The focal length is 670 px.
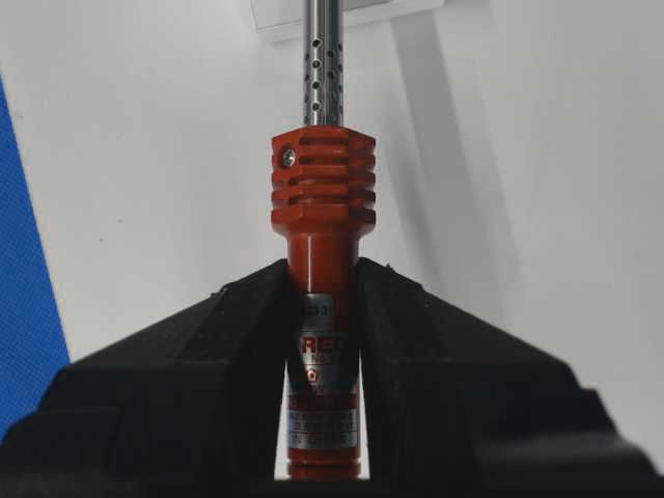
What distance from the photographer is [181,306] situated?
0.213 metres

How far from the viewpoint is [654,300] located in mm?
204

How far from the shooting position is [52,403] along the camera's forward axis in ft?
0.247

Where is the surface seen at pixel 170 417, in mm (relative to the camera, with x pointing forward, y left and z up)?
(72, 17, -17)

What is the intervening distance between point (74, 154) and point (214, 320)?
0.435 ft

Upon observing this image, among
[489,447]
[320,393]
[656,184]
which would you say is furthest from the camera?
[656,184]

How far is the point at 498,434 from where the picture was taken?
0.228ft

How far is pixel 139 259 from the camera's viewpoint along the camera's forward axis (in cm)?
21.4

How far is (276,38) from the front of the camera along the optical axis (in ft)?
0.669

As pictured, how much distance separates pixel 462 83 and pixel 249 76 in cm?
6.5

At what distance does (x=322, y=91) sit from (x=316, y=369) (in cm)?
6.4

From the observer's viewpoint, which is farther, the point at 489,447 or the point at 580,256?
the point at 580,256

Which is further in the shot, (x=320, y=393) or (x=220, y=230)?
(x=220, y=230)

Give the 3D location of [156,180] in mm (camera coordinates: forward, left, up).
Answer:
(212, 54, 25)

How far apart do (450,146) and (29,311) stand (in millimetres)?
144

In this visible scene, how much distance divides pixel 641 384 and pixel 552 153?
0.248ft

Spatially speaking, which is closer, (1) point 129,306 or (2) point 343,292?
(2) point 343,292

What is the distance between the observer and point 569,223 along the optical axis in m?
0.205

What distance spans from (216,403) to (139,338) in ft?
0.086

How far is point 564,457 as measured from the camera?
2.62 inches

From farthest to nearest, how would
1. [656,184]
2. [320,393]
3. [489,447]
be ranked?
[656,184]
[320,393]
[489,447]

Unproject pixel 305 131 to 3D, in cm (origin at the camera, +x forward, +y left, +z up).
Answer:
(15.0, 0.5, 2.8)

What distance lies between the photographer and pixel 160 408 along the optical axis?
2.89 inches
